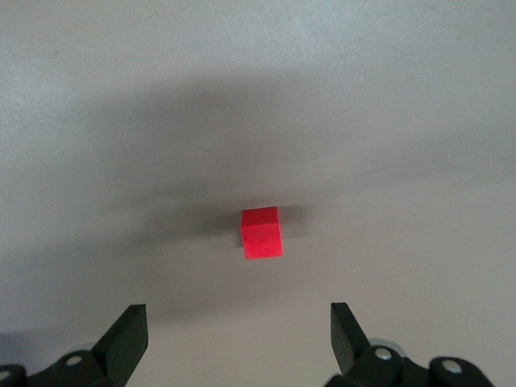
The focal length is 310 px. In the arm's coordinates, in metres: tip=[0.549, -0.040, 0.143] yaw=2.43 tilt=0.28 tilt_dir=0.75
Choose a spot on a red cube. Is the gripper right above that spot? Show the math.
Red cube: pixel (260, 231)
Spot straight below the gripper: (251, 196)
Offset right in the image ≈ 0.008 m
Offset up in the image ≈ -0.020 m
Image right, in the arm's axes = (cos(yaw), sin(yaw)) = (cos(2.43), sin(2.43)) = (-0.757, 0.653)
Image up, in the arm's axes = (-sin(yaw), cos(yaw)) = (-0.653, -0.757)
Move = offset right × image right + offset up × image up = 0.008 × (-0.757, 0.653) + (-0.020) × (-0.653, -0.757) = (0.007, 0.020) m
Target = tip + move = (0.549, -0.040) + (0.007, 0.020) = (0.556, -0.020) m
Distance to move = √(0.007² + 0.020²) = 0.021 m
Lined up (within 0.02 m)? 0.021 ≥ 0.02, so no
